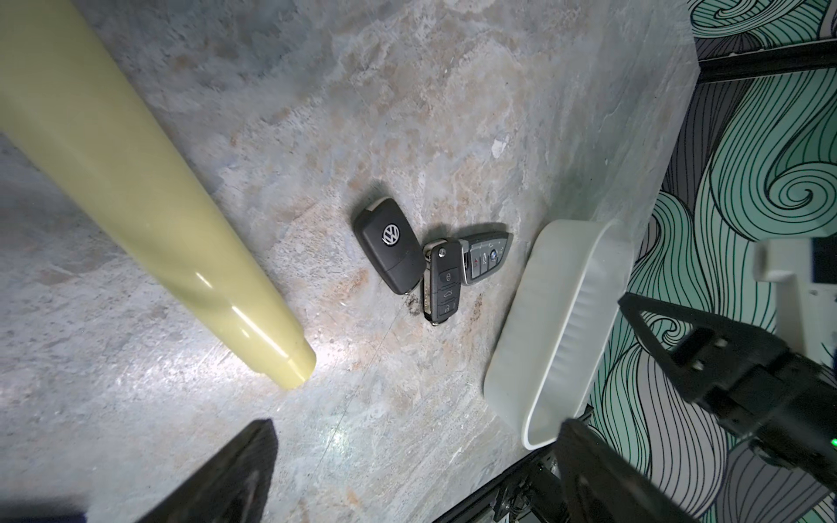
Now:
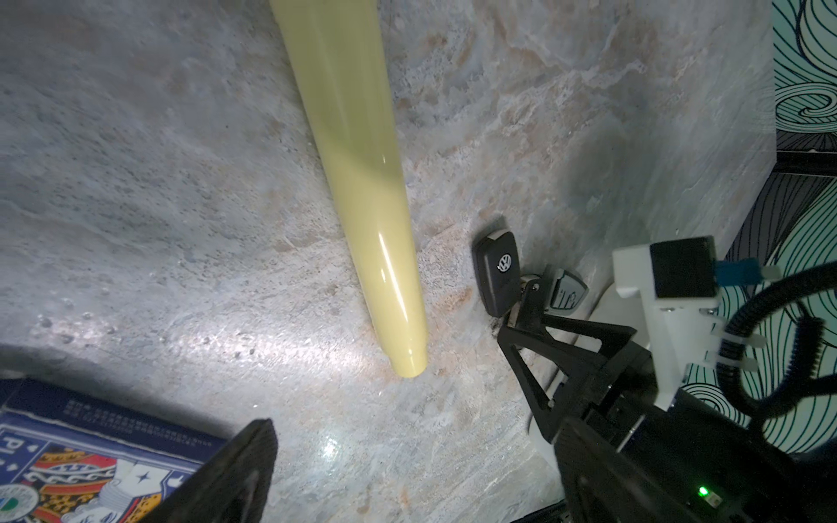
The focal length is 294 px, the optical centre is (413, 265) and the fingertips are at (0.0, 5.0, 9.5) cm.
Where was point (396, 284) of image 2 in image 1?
[225, 298]
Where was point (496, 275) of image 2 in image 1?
[385, 250]
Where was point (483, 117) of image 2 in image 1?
[316, 66]
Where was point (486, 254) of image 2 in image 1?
[364, 230]
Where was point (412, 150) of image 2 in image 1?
[219, 122]
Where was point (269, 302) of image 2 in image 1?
[62, 348]
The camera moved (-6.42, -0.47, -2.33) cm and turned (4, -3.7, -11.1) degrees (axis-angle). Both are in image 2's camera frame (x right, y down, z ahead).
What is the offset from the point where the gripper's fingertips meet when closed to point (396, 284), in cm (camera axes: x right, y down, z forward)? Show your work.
Same point in image 1: (225, 298)
Lens distortion: small
With the camera's turn undone = (225, 298) rotated by (-4, 3.7, 11.1) degrees = (245, 283)
Shift in x = 245 − 396 = -151 px
Pixels from centre = 245 − 413 = -168 px
Depth = (focal length × move right − pixels from centre × move ahead) ÷ shift = (294 × (-6.42) − (-168) × (-2.33)) ÷ (-151) = (-1887.48 − 391.44) ÷ (-151) = -2278.92 ÷ (-151) = 15.1 cm
Right of the camera = (x − centre x) × depth ÷ focal length = (396 − 413) × 15.1 ÷ 294 = -0.9 cm
Down from the camera = (y − centre y) × depth ÷ focal length = (284 − 265) × 15.1 ÷ 294 = 1.0 cm
Offset = (right, down, depth) − fingertips = (-0.9, 1.0, 15.1) − (0.0, 5.0, 9.5) = (-0.9, -4.0, 5.6) cm
Would closing now pinch that exact spot? no
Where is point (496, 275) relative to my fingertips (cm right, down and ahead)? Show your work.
Same point in image 1: (385, 250)
Lens distortion: small
With the camera's turn undone = (385, 250) rotated by (-4, 3.7, 11.1) degrees = (405, 267)
Shift in x = 405 − 496 = -91 px
Pixels from centre = 405 − 413 = -8 px
Depth = (focal length × move right − pixels from centre × move ahead) ÷ shift = (294 × (-6.42) − (-8) × (-2.33)) ÷ (-91) = (-1887.48 − 18.64) ÷ (-91) = -1906.12 ÷ (-91) = 20.9 cm
Right of the camera = (x − centre x) × depth ÷ focal length = (496 − 413) × 20.9 ÷ 294 = 5.9 cm
Down from the camera = (y − centre y) × depth ÷ focal length = (275 − 265) × 20.9 ÷ 294 = 0.7 cm
Offset = (right, down, depth) − fingertips = (5.9, 0.7, 20.9) − (0.0, 5.0, 9.5) = (5.9, -4.3, 11.4) cm
Would closing now pinch that exact spot? no
